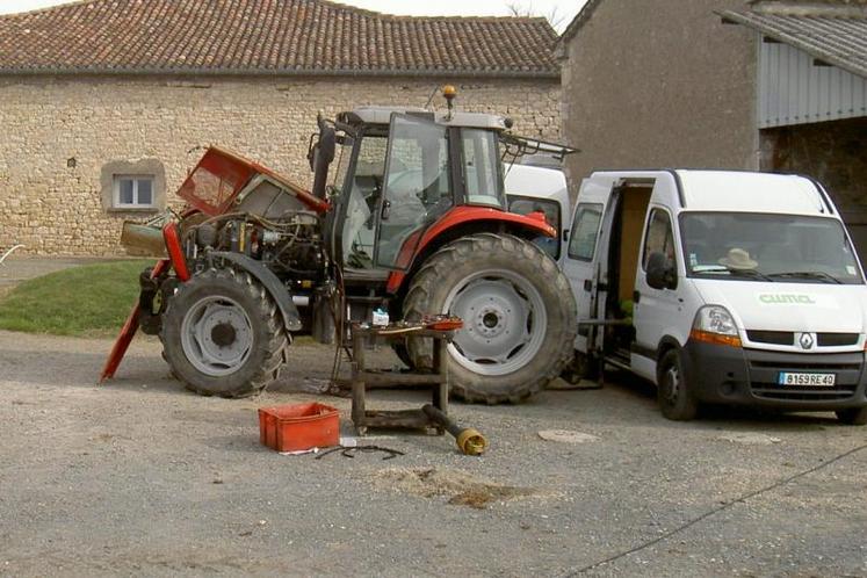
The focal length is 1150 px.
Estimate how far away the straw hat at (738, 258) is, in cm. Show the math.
Endpoints: (718, 260), (758, 265)
True size ≈ 32.3 cm
Size in the image = √((758 − 718)² + (265 − 260)²) = 40 px
Depth = focal length × true size ÷ size in the image = 1150 × 32.3 ÷ 40 = 928.6 cm
